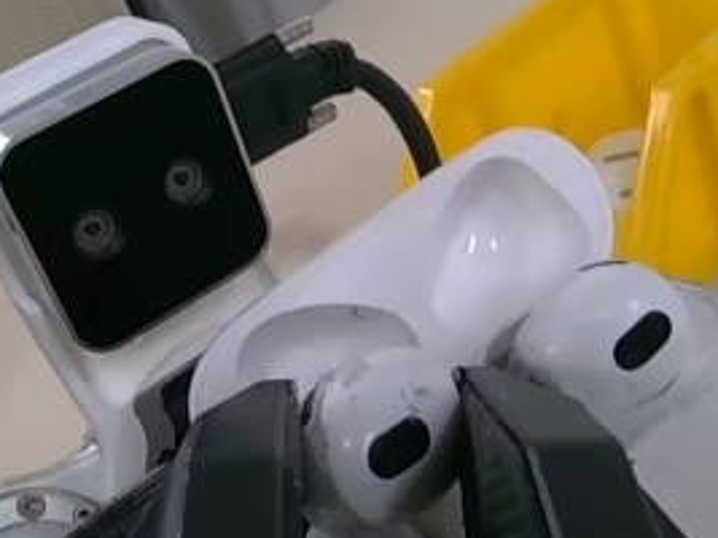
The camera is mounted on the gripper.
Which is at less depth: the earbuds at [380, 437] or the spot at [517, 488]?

The spot at [517, 488] is the nearer one.

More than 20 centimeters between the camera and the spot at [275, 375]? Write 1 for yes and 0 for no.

0

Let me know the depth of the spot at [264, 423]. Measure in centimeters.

8.2 centimeters, roughly.

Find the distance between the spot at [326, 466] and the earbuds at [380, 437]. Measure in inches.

My estimate is 0.2 inches.

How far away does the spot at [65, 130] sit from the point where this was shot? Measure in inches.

Looks like 6.8 inches.

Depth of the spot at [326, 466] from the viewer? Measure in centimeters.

It's about 9.5 centimeters away.

